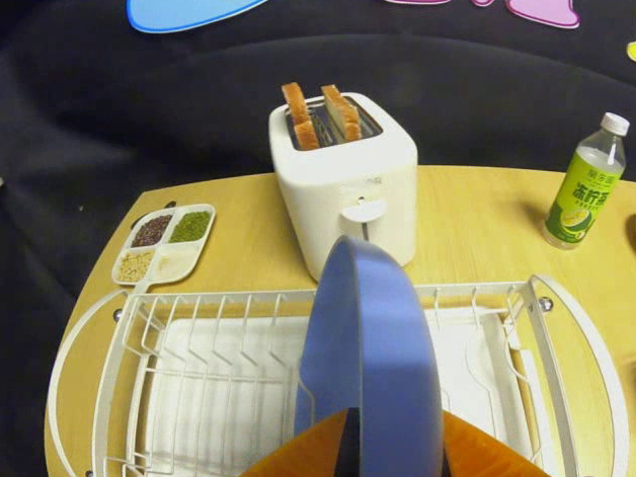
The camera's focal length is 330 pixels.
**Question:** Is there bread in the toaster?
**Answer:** Yes, slices of bread are sticking out of the toaster.

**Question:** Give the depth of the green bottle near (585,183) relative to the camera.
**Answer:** That's 279 millimetres.

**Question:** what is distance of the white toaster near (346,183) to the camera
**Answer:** 262 millimetres.

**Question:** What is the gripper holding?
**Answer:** A blue plate

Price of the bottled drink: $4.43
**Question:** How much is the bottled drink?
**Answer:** The bottled drink costs $4.43.

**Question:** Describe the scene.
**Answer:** A gripper with orange fingers holds a blue plate over a white wire rack on a light wood table. Behind the rack are a white toaster with bread in it, a divided white dish of beans and grains, and a bottle with a green label. A black cloth with colorful shapes hangs in the background.

